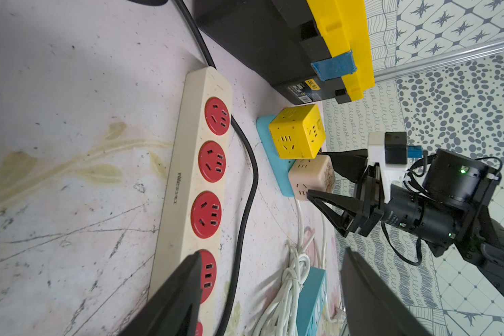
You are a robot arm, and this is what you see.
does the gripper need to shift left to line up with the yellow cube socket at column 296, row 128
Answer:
No
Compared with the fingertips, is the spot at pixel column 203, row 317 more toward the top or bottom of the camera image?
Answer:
Bottom
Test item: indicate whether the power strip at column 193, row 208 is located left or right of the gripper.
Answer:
Left
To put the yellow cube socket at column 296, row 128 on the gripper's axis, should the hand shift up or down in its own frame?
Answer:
Down
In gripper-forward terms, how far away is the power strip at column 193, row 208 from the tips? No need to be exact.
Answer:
8 cm
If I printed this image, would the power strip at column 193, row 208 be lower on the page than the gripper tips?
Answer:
No
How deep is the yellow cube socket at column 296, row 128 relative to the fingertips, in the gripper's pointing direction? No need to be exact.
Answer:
22 cm
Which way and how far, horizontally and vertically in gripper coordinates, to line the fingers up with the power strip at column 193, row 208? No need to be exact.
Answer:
Left 7 cm / down 5 cm
